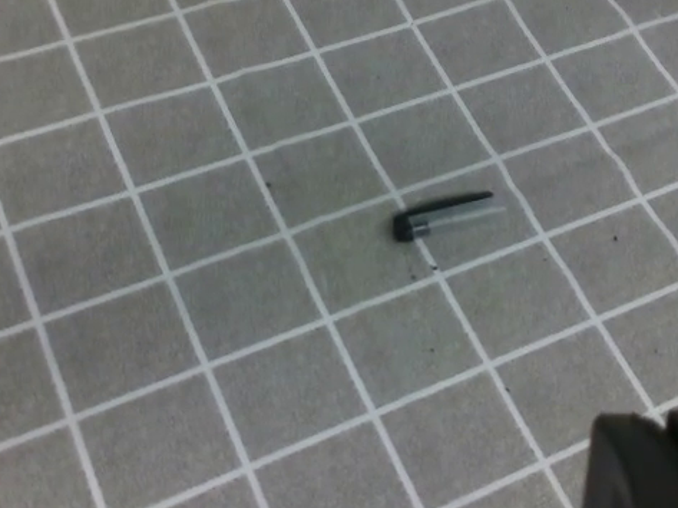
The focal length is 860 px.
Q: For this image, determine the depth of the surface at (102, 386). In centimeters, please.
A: Approx. 29.7 cm
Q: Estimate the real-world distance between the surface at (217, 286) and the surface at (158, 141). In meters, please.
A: Approx. 0.069 m
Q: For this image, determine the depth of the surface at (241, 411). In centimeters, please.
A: Approx. 30.4 cm
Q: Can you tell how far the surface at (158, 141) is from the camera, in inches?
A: Approx. 13.8 in
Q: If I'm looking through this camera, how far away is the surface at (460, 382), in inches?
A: Approx. 12.8 in
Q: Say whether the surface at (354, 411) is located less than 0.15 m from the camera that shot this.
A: No
